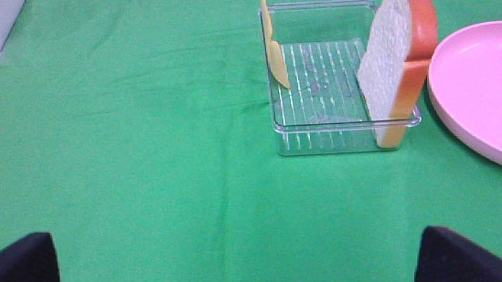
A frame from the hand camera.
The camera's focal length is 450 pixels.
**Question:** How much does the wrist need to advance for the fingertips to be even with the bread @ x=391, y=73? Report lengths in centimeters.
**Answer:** 28.9 cm

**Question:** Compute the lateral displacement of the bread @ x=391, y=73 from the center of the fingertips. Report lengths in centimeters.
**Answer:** 14.0 cm right

